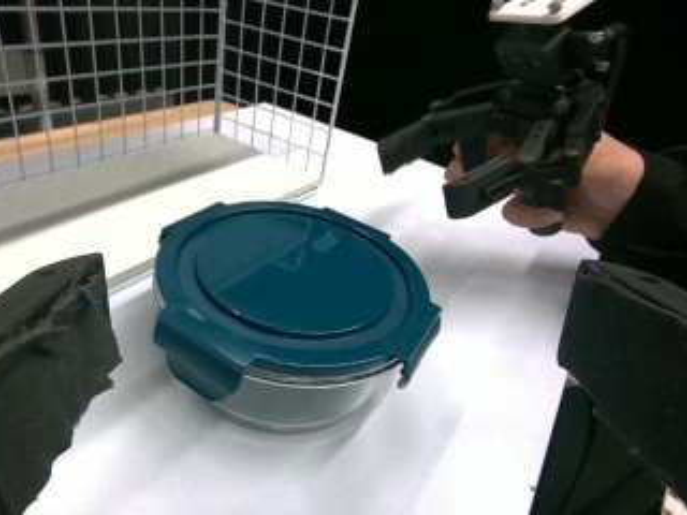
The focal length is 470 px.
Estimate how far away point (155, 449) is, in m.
0.227
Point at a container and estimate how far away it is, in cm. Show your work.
Position in the image: (299, 290)
Opposite edges: (157, 317), (441, 317)
Apparent size = 441 - 157 = 284 px
True size ~ 14.2 cm
Depth = focal length * true size / apparent size = 470 * 14.2 / 284 = 23.5 cm
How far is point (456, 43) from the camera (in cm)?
91.1
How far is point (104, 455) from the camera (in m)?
0.220
